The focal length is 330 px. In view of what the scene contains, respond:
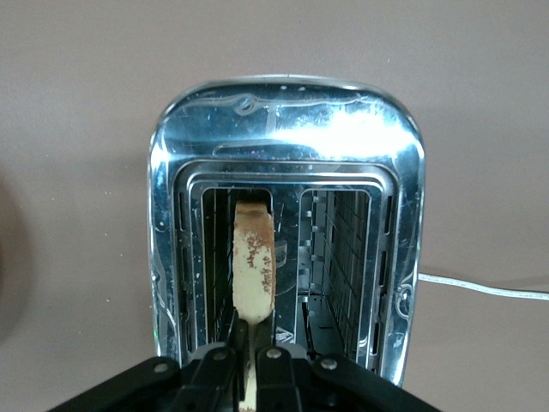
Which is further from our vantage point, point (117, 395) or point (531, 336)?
point (531, 336)

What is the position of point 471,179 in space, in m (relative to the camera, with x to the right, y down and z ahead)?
(0.209, -0.030, 0.353)

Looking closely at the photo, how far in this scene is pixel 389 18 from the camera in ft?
1.045

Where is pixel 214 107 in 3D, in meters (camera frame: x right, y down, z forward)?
(-0.031, -0.050, 0.165)

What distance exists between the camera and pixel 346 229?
0.776 feet

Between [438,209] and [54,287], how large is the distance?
44.1 centimetres

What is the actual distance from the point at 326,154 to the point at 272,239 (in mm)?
51

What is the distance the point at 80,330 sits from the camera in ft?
1.279

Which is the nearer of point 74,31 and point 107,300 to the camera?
point 74,31

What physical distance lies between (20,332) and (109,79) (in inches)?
12.38

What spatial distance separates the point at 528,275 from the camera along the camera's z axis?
1.235 feet

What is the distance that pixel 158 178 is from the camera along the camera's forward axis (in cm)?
17.2

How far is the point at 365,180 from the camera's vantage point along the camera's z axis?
17.4 cm

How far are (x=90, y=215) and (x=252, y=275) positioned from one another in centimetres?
28.5

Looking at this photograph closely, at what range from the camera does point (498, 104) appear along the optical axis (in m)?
0.336

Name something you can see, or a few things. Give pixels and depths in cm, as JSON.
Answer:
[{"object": "toast", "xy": [254, 267], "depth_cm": 15.1}, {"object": "toaster", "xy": [283, 112], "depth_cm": 16.5}]

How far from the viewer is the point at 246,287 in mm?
151

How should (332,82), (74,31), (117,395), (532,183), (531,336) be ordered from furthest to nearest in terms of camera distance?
(531,336), (532,183), (74,31), (332,82), (117,395)
